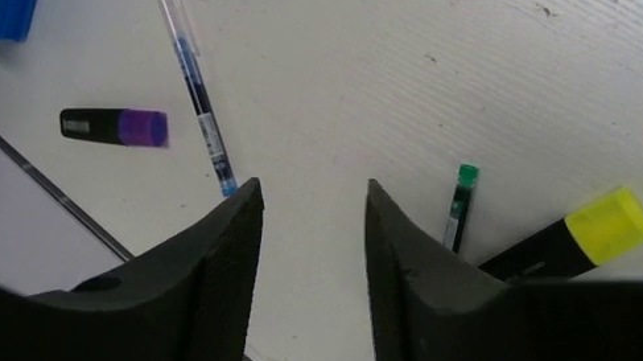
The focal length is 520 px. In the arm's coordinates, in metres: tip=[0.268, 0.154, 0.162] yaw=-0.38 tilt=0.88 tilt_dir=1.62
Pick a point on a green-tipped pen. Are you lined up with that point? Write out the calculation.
Green-tipped pen: pixel (461, 197)
Where the gripper would land if lowered straight down: (445, 136)
Gap right in the picture ≈ 0.012 m
Gap up in the picture ≈ -0.032 m
Picture right, in the arm's axes = (cos(yaw), sin(yaw)) = (cos(-0.38), sin(-0.38)) = (0.929, -0.371)
Picture up, in the arm's axes = (-sin(yaw), cos(yaw)) = (0.371, 0.929)
Move = gap right × picture right + gap up × picture up = 0.012 × (0.929, -0.371) + (-0.032) × (0.371, 0.929) = (-0.001, -0.034) m
New position = tip + move = (0.268, 0.154) + (-0.001, -0.034) = (0.267, 0.120) m
Distance to move = √((-0.001)² + (-0.034)²) = 0.034 m
Lined up (within 0.02 m)? 0.034 ≥ 0.02, so no
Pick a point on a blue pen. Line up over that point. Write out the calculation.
Blue pen: pixel (197, 91)
Where the gripper would land if lowered straight down: (445, 136)
Gap right in the picture ≈ -0.167 m
Gap up in the picture ≈ 0.020 m
Picture right, in the arm's axes = (cos(yaw), sin(yaw)) = (cos(-0.38), sin(-0.38)) = (0.929, -0.371)
Picture up, in the arm's axes = (-sin(yaw), cos(yaw)) = (0.371, 0.929)
Move = gap right × picture right + gap up × picture up = -0.167 × (0.929, -0.371) + 0.020 × (0.371, 0.929) = (-0.148, 0.081) m
New position = tip + move = (0.268, 0.154) + (-0.148, 0.081) = (0.120, 0.235) m
Distance to move = √((-0.148)² + 0.081²) = 0.169 m
Lined up before moving (within 0.02 m)? 0.169 ≥ 0.02, so no
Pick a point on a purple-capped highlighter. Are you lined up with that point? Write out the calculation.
Purple-capped highlighter: pixel (114, 127)
Where the gripper would land if lowered straight down: (445, 136)
Gap right in the picture ≈ -0.238 m
Gap up in the picture ≈ -0.007 m
Picture right, in the arm's axes = (cos(yaw), sin(yaw)) = (cos(-0.38), sin(-0.38)) = (0.929, -0.371)
Picture up, in the arm's axes = (-sin(yaw), cos(yaw)) = (0.371, 0.929)
Move = gap right × picture right + gap up × picture up = -0.238 × (0.929, -0.371) + (-0.007) × (0.371, 0.929) = (-0.224, 0.082) m
New position = tip + move = (0.268, 0.154) + (-0.224, 0.082) = (0.044, 0.236) m
Distance to move = √((-0.224)² + 0.082²) = 0.239 m
Lined up (within 0.02 m)? 0.239 ≥ 0.02, so no
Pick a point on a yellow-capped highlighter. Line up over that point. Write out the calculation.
Yellow-capped highlighter: pixel (580, 230)
Where the gripper would land if lowered straight down: (445, 136)
Gap right in the picture ≈ 0.070 m
Gap up in the picture ≈ -0.040 m
Picture right, in the arm's axes = (cos(yaw), sin(yaw)) = (cos(-0.38), sin(-0.38)) = (0.929, -0.371)
Picture up, in the arm's axes = (-sin(yaw), cos(yaw)) = (0.371, 0.929)
Move = gap right × picture right + gap up × picture up = 0.070 × (0.929, -0.371) + (-0.040) × (0.371, 0.929) = (0.050, -0.063) m
New position = tip + move = (0.268, 0.154) + (0.050, -0.063) = (0.318, 0.091) m
Distance to move = √(0.050² + (-0.063)²) = 0.080 m
Lined up before moving (within 0.02 m)? 0.080 ≥ 0.02, so no
